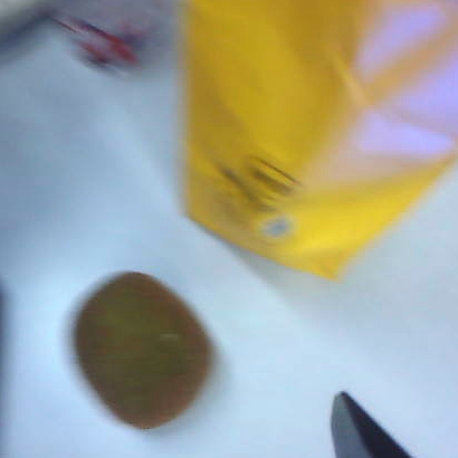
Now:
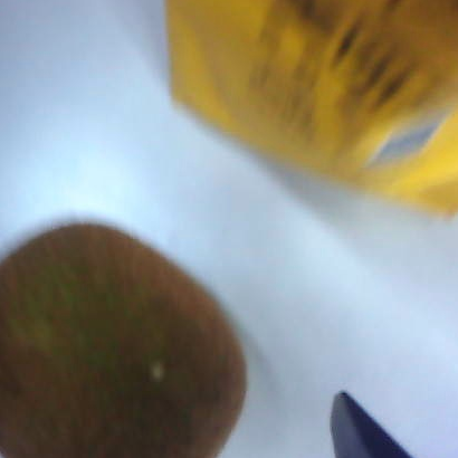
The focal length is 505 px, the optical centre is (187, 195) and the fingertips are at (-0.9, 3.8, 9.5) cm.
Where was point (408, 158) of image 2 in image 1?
[284, 236]
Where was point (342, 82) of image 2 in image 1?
[243, 200]
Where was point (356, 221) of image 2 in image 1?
[285, 283]
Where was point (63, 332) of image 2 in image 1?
[125, 317]
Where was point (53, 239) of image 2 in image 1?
[121, 278]
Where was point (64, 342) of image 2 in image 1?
[126, 322]
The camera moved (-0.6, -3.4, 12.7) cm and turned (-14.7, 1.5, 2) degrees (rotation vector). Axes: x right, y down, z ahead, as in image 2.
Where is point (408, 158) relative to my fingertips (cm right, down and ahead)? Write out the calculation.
In image 1: (284, 236)
Lens distortion: small
Corrected for the turn = (284, 236) rotated by (14.7, -1.5, -2) degrees = (271, 102)
Disparity in x = 271 - 408 = -137 px
Pixels from centre = 271 - 187 = 84 px
Depth = (focal length * move right - pixels from centre * move ahead) / disparity = (505 * (-0.6) - 84 * 12.7) / (-137) = (-303 - 1066.8) / (-137) = -1369.8 / (-137) = 10.0 cm
Right of the camera = (x - centre x) * depth / focal length = (408 - 187) * 10.0 / 505 = 4.4 cm
Down from the camera = (y - centre y) * depth / focal length = (158 - 195) * 10.0 / 505 = -0.7 cm
From the fingertips = (right, down, depth) - fingertips = (4.4, -0.7, 10.0) - (-0.9, 3.8, 9.5) = (5.3, -4.5, 0.5) cm
If I closed now, would that point be between the fingertips? no
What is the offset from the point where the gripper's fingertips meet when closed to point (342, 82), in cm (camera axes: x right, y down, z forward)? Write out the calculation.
In image 1: (243, 200)
Lens distortion: small
Corrected for the turn = (243, 200) rotated by (14.7, -1.5, -2) degrees = (229, 66)
Disparity in x = 229 - 342 = -113 px
Pixels from centre = 229 - 187 = 42 px
Depth = (focal length * move right - pixels from centre * move ahead) / disparity = (505 * (-0.6) - 42 * 12.7) / (-113) = (-303 - 533.4) / (-113) = -836.4 / (-113) = 7.4 cm
Right of the camera = (x - centre x) * depth / focal length = (342 - 187) * 7.4 / 505 = 2.3 cm
Down from the camera = (y - centre y) * depth / focal length = (82 - 195) * 7.4 / 505 = -1.7 cm
From the fingertips = (right, down, depth) - fingertips = (2.3, -1.7, 7.4) - (-0.9, 3.8, 9.5) = (3.2, -5.5, -2.1) cm
If I closed now, would that point be between the fingertips? no
